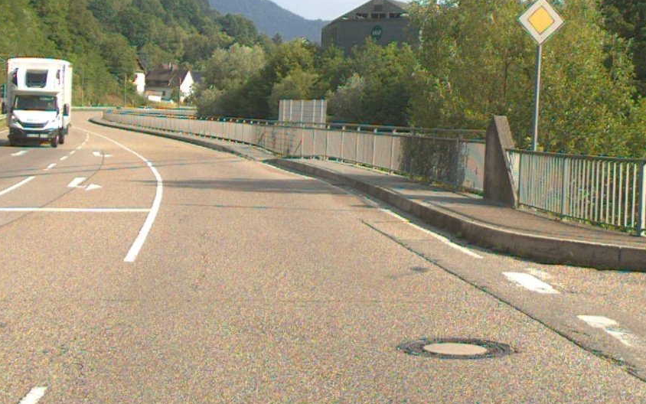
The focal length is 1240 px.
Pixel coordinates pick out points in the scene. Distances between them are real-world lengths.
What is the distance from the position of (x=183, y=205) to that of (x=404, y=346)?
1503 cm

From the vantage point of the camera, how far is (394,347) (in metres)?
8.69

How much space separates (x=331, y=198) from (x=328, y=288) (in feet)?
45.1

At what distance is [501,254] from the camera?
15.4 meters

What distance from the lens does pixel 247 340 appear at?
8.91m

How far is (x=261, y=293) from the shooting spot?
37.3ft

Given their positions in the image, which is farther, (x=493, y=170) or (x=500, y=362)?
(x=493, y=170)

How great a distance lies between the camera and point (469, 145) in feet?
78.8

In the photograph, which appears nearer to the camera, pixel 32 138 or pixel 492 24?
pixel 492 24

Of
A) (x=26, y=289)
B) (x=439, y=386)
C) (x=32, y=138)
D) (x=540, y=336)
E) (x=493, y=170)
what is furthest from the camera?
(x=32, y=138)

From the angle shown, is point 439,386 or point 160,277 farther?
point 160,277

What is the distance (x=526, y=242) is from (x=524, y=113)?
10104 millimetres

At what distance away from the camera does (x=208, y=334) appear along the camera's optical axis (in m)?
9.09

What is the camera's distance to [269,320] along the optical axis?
9.77 m

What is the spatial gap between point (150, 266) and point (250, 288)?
77.7 inches

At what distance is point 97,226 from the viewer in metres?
18.6

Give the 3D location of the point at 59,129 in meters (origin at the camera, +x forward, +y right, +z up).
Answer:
(54.87, -11.70, 3.05)

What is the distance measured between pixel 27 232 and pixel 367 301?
26.3ft

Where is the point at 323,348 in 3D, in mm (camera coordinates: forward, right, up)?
(8603, 2, -957)

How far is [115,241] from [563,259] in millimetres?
5817

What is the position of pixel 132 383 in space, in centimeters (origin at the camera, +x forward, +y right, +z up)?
(749, -114, -103)

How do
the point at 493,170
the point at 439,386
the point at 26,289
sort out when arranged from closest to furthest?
the point at 439,386
the point at 26,289
the point at 493,170

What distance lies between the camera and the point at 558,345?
8.86 meters
